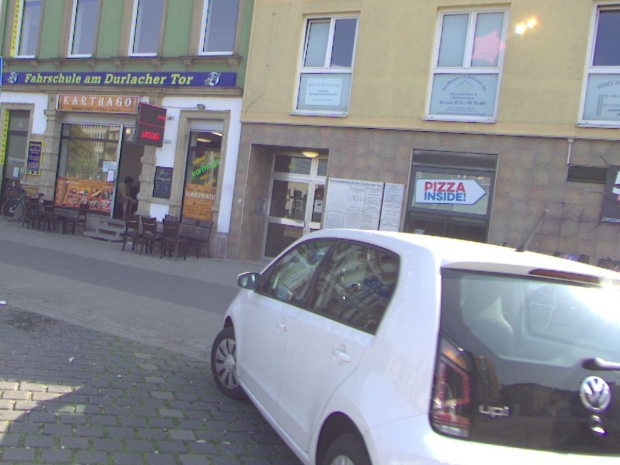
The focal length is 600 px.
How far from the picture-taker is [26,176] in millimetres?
17274

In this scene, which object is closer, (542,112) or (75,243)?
(542,112)

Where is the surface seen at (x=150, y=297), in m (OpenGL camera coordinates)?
(-2.42, -0.95, -8.81)

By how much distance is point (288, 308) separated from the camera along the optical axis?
3768mm

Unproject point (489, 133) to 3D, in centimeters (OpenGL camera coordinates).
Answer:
(344, 188, -1230)

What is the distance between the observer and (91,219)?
16045 mm

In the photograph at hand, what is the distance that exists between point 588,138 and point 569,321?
1006 cm

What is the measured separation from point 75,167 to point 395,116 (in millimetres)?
11263

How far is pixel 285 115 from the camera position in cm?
1391

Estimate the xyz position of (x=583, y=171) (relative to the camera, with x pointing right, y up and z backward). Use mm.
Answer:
(4940, 1095, -11863)

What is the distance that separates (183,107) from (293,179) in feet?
11.0

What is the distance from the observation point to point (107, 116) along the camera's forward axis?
16.3m

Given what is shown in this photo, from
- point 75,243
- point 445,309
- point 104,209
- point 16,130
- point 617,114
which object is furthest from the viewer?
point 16,130

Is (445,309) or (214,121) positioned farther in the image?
(214,121)

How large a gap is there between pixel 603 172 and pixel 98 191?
40.3 feet

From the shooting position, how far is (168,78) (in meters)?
15.1

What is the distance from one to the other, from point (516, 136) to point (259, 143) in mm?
5509

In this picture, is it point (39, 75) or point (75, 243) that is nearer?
point (75, 243)

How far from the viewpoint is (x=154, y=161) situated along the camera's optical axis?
15444 mm

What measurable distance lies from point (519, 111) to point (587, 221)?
2305mm

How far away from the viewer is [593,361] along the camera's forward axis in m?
3.48

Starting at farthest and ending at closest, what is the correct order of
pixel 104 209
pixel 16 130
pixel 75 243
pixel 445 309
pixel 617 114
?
1. pixel 16 130
2. pixel 104 209
3. pixel 75 243
4. pixel 617 114
5. pixel 445 309

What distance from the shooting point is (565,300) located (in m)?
2.58
